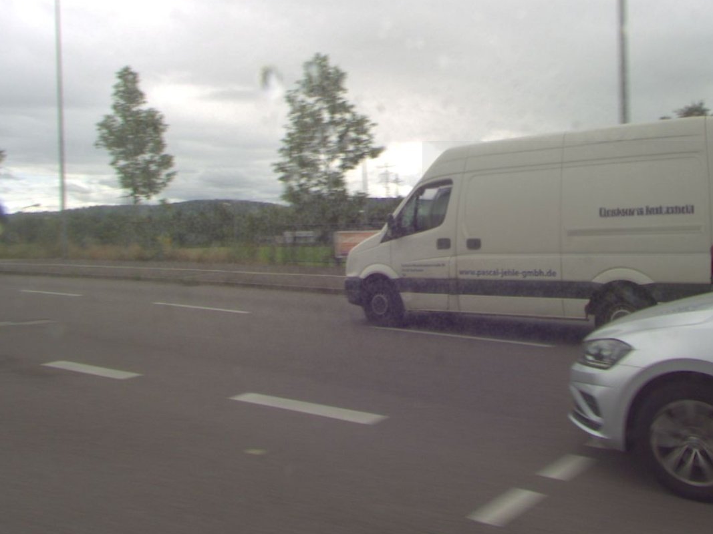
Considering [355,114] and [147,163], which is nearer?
[355,114]

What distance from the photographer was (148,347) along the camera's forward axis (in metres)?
8.58

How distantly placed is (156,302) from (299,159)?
8350 mm

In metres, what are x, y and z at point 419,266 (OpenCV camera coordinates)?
(0.91, -0.01, 9.41)

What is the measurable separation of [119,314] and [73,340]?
2.70 meters

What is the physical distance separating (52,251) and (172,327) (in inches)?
930

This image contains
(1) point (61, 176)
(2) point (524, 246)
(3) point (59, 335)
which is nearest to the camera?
(2) point (524, 246)

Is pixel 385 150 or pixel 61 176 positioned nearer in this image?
pixel 385 150

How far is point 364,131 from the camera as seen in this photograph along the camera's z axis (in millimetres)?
22489

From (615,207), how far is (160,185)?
2454cm

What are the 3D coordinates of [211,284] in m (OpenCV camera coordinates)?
(-3.86, 0.43, 17.75)

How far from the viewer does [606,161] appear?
766 centimetres

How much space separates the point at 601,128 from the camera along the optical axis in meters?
7.79

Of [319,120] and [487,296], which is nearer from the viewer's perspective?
[487,296]

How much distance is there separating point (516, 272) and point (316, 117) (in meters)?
15.2

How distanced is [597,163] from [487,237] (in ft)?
5.57

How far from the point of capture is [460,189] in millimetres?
9950

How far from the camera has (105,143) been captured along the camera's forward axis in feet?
90.5

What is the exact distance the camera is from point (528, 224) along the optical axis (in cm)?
825

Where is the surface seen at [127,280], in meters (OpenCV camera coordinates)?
(-6.68, 0.36, 19.54)

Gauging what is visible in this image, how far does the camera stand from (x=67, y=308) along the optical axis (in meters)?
12.9

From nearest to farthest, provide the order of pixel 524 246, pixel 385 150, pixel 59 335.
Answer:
pixel 524 246 → pixel 59 335 → pixel 385 150

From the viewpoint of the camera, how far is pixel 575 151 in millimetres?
7921
